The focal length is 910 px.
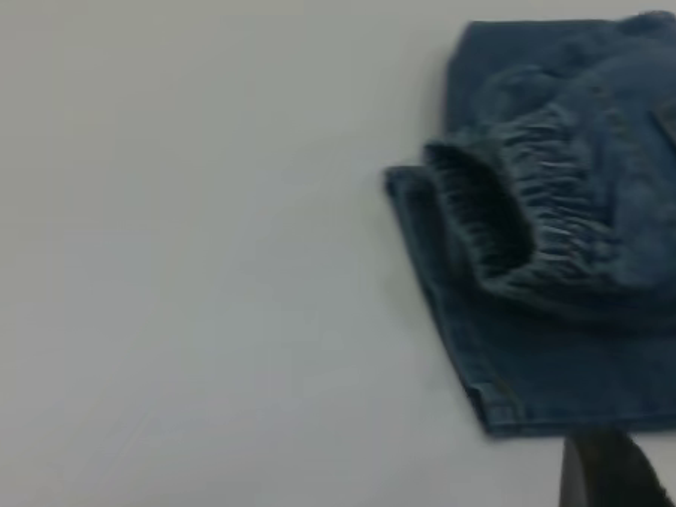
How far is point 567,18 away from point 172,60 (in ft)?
0.989

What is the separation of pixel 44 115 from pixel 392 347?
0.284 meters

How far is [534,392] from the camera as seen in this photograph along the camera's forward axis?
0.516 metres

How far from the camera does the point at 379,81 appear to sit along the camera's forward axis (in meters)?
0.658

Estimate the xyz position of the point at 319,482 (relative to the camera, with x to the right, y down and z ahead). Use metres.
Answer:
(-0.010, 0.120, 0.478)

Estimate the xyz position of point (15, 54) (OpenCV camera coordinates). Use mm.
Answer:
(-223, -138, 652)

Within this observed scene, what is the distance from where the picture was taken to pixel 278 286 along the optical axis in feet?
1.805

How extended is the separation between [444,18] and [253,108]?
17.2 cm

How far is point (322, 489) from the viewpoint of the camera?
475 millimetres

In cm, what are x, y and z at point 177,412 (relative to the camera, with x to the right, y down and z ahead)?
(-8.7, 8.6, 49.7)

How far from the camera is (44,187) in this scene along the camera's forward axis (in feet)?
1.919

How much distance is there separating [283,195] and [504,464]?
0.222 m

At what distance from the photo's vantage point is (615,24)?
2.317ft

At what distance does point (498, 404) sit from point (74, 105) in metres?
0.345

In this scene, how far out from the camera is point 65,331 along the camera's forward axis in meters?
0.524

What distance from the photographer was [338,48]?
0.675 metres

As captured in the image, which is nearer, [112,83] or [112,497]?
[112,497]

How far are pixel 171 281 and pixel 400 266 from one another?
139 millimetres

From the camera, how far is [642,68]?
2.072ft
